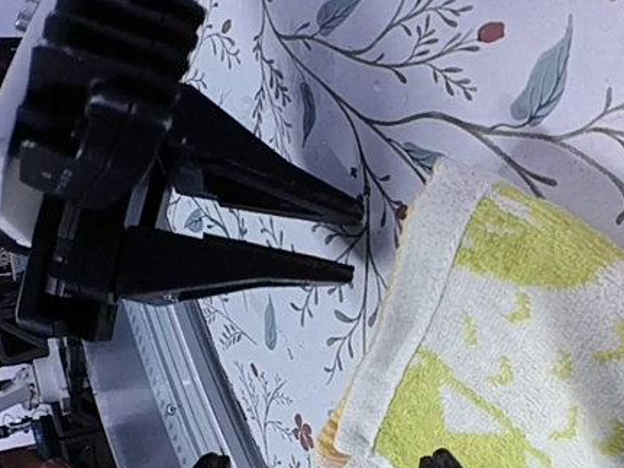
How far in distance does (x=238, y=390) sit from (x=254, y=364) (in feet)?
0.12

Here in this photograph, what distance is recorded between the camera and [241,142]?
153 mm

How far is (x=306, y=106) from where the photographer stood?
20.3 centimetres

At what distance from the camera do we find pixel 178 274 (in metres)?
0.14

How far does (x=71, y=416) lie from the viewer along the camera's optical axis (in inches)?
38.91

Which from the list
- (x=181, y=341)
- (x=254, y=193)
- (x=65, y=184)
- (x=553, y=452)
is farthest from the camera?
(x=181, y=341)

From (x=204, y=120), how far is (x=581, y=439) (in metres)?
0.14

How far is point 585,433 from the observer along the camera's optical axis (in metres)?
0.10

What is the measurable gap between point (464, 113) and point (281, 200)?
73 millimetres

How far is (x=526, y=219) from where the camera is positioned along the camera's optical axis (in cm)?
10.5

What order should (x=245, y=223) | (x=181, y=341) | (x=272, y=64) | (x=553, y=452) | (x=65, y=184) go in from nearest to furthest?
(x=65, y=184), (x=553, y=452), (x=272, y=64), (x=245, y=223), (x=181, y=341)

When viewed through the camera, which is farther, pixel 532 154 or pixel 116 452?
pixel 116 452

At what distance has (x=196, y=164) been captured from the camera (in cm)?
15.8

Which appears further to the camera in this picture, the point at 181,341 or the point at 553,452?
the point at 181,341

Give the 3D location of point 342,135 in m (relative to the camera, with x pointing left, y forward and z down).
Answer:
(-0.012, 0.187, -0.038)

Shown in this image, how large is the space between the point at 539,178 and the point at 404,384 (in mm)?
72

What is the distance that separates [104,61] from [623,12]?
114mm

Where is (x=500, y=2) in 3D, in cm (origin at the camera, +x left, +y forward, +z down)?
(-5.4, 12.4, -6.6)

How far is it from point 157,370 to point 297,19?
0.33m

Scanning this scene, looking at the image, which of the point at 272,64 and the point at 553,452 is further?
the point at 272,64

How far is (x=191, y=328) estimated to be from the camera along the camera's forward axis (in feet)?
1.15

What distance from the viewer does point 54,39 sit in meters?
0.06

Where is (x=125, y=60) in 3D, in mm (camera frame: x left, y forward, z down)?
(28, 66, -25)
